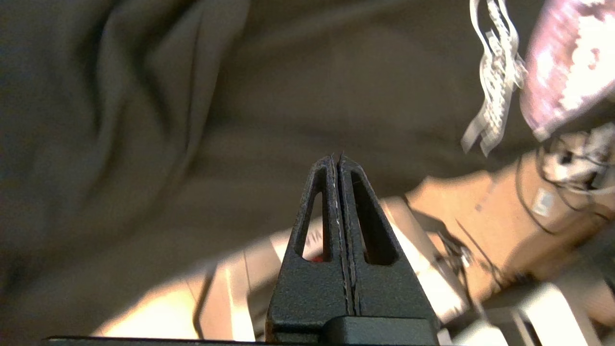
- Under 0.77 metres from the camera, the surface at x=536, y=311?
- Yes.
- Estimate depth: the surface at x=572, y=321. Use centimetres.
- Around 34.1 centimetres.
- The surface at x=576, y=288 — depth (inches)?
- 13.8 inches from the camera.
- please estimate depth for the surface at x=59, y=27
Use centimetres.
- Roughly 12.4 centimetres from the viewpoint.
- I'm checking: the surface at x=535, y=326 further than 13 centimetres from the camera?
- Yes.
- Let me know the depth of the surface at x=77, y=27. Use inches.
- It's about 5.0 inches away.
